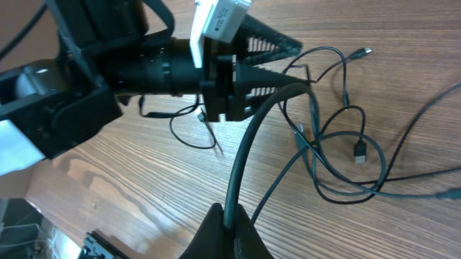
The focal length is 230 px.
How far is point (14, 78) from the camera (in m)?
0.179
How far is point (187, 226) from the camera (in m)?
0.433
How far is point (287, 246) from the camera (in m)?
0.342
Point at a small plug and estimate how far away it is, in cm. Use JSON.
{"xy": [361, 146], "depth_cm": 31.0}
